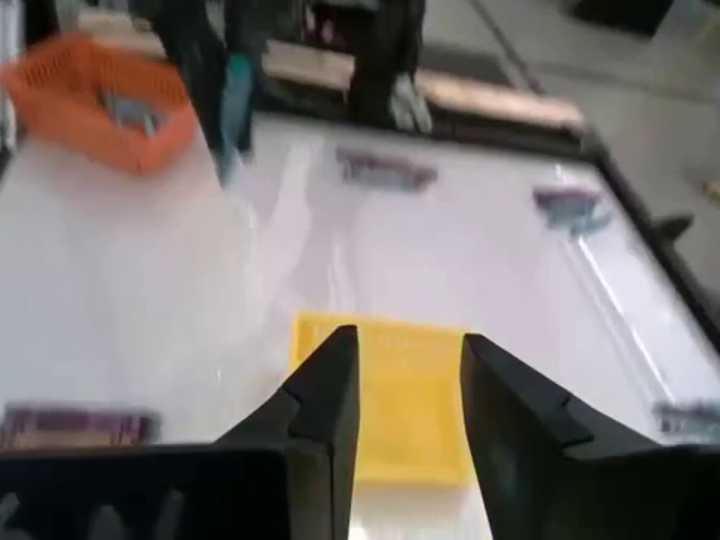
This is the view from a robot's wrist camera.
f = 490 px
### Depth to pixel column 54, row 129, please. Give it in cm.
46.0

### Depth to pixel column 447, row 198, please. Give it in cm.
58.9

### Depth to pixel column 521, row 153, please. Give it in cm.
69.8

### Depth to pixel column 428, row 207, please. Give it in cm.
56.9

